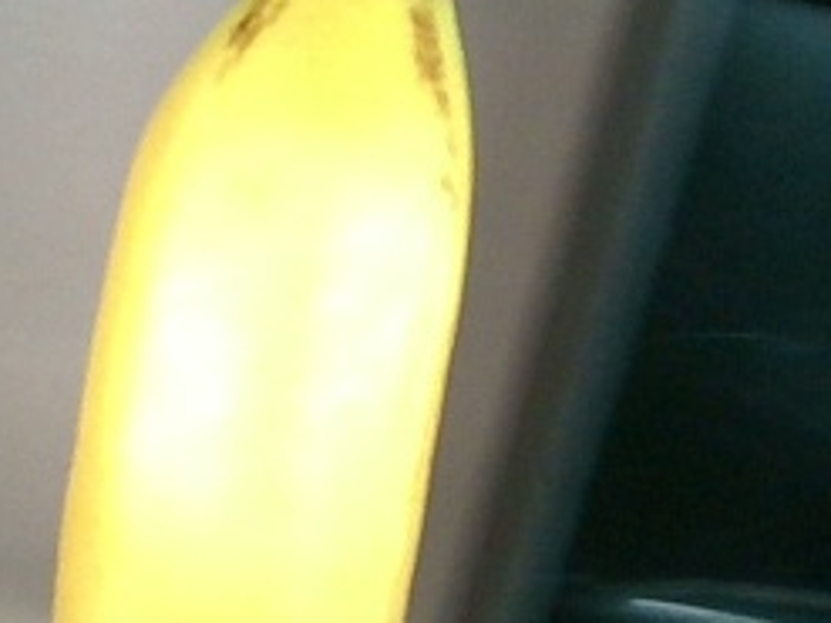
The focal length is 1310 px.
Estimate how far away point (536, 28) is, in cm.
32.0
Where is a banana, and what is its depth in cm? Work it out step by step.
Pixel: (257, 439)
Edges: (72, 468), (422, 514)
Span in pixels = sqrt((422 - 72)^2 + (514 - 468)^2) = 353 px
Actual span: about 3.5 cm
Depth = focal length * actual span / span in pixels = 1310 * 3.5 / 353 = 13.0 cm
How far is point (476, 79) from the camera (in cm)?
32.6
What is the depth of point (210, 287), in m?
0.120
